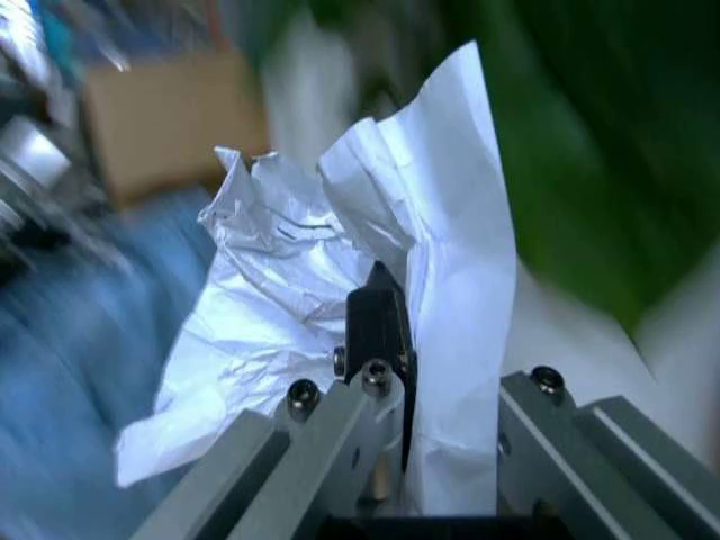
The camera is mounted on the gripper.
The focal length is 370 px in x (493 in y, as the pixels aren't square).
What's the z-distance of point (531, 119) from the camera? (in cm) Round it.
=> 24 cm
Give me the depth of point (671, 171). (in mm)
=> 192 mm
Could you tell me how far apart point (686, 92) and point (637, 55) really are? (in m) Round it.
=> 0.03 m
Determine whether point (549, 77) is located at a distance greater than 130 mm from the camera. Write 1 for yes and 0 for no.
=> 1
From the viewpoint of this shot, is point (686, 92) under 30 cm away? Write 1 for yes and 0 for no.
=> 1
